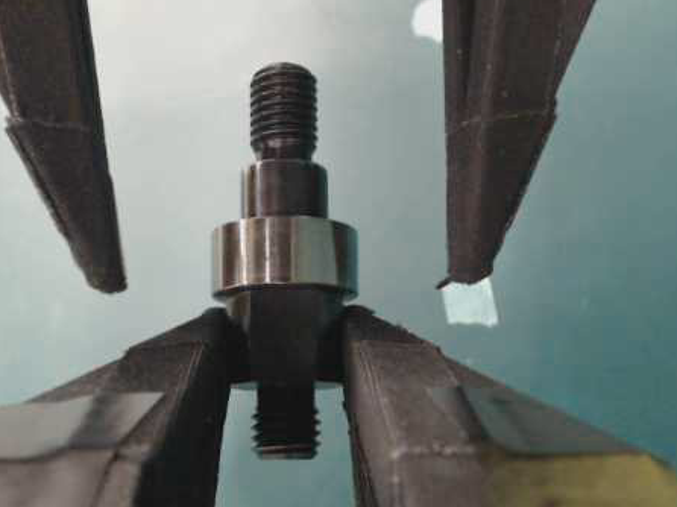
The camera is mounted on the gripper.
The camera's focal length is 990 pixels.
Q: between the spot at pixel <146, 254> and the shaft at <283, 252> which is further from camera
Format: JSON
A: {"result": "spot at pixel <146, 254>"}
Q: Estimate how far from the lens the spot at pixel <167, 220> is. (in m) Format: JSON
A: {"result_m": 0.251}
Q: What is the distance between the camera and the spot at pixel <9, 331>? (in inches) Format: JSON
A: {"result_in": 9.5}
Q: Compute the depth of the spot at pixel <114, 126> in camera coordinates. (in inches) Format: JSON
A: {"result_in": 10.6}
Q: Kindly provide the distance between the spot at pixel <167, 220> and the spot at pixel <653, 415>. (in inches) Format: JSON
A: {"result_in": 4.9}
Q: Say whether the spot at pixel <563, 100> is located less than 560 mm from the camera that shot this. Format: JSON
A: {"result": true}
